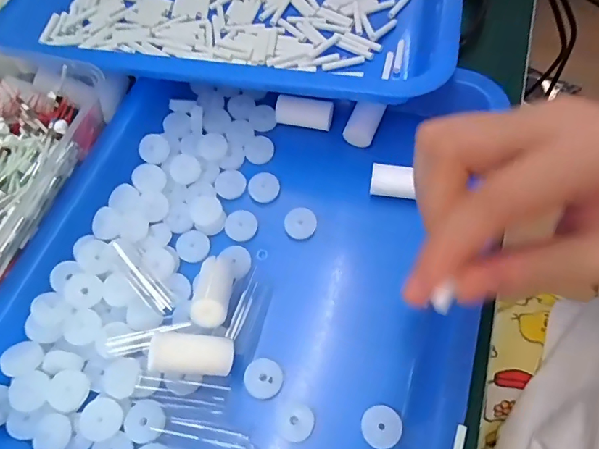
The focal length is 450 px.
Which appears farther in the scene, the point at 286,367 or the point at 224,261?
the point at 224,261

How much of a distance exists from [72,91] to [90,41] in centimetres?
4.7

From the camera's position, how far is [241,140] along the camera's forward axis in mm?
332

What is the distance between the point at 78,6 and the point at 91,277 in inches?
9.37

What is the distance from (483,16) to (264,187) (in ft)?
0.846

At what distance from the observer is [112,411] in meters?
0.245

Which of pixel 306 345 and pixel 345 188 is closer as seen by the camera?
pixel 306 345

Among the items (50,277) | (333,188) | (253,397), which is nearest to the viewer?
(253,397)

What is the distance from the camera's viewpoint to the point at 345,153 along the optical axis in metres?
0.329

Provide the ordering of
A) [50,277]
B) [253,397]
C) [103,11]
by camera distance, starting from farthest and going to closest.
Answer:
[103,11] → [50,277] → [253,397]

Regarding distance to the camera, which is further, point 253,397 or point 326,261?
point 326,261

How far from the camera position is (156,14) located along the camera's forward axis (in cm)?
36.2

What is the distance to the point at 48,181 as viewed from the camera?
0.921 feet

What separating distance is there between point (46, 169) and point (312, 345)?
0.195 metres

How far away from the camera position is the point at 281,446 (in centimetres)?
23.6

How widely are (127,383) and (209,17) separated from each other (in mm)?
272

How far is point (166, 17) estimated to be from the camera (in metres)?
0.358

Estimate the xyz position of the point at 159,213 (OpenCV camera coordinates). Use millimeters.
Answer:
(-94, -8, 304)

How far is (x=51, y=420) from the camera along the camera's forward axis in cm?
24.3

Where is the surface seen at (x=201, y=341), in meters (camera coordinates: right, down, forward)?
(-0.051, 0.061, 0.235)

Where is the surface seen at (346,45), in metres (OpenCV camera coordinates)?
(0.034, -0.130, 0.328)

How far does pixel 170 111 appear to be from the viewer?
341 millimetres

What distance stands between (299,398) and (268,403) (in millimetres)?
17
